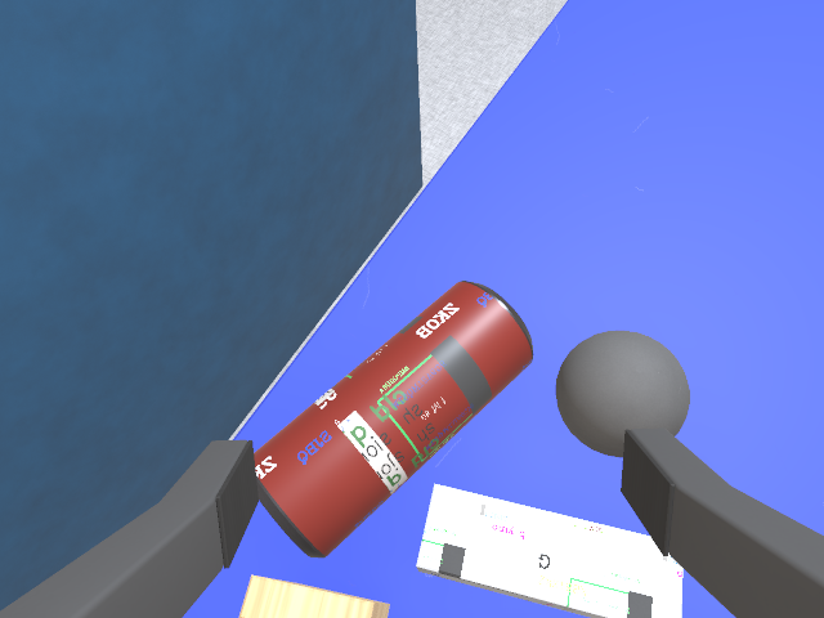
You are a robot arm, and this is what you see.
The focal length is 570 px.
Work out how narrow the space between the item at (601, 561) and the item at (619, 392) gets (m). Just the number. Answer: 0.03
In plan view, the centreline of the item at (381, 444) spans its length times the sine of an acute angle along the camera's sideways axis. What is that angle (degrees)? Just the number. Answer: 52
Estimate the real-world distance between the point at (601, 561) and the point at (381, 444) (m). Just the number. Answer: 0.10
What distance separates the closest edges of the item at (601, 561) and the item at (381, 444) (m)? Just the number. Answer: 0.01
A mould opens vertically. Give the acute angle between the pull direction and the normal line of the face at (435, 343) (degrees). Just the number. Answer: 6
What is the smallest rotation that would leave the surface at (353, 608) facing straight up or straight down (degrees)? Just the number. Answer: 1
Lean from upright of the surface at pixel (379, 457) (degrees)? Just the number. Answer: 52
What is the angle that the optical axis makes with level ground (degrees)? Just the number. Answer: 62
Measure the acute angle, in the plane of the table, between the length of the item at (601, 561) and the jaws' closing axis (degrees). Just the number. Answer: 15
